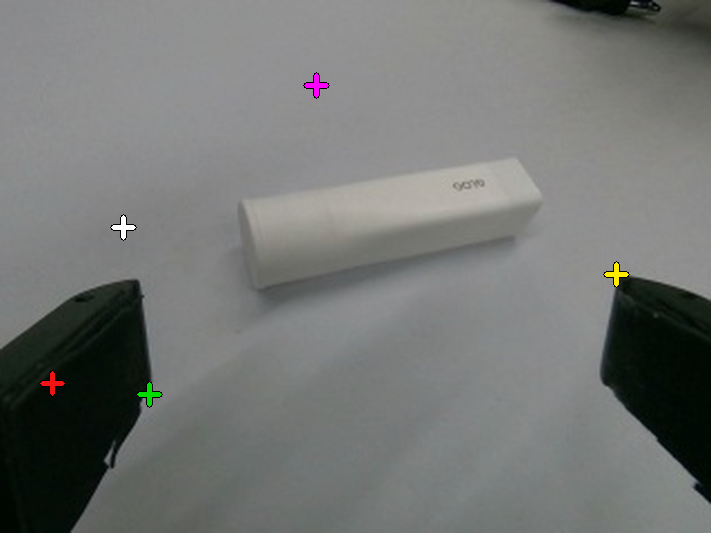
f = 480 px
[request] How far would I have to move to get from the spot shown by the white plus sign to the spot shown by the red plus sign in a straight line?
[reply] About 9.5 cm.
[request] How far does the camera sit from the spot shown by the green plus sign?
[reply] It's 12.1 cm away.
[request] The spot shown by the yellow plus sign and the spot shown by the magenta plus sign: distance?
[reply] Best guess: 13.0 cm.
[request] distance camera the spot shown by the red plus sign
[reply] About 6.0 cm from the camera.
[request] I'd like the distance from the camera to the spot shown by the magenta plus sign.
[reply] About 19.3 cm.
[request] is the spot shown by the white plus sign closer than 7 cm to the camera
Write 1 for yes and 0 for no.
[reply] 0
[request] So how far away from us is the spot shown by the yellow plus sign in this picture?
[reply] Approximately 16.5 cm.
